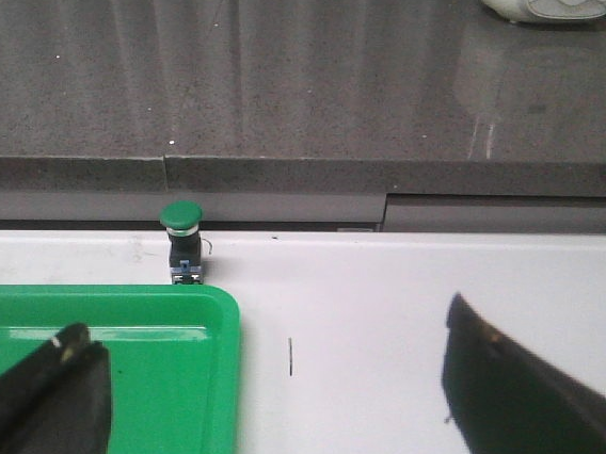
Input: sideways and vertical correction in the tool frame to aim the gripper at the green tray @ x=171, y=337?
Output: To center the green tray @ x=171, y=337 on the tool axis, the gripper moves 82 millimetres left and 185 millimetres down.
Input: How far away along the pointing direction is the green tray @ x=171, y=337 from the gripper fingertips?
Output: To be level with the green tray, the gripper must still advance 284 millimetres.
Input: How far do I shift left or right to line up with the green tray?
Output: The left/right gap between the gripper fingers and the green tray measures 82 millimetres left.
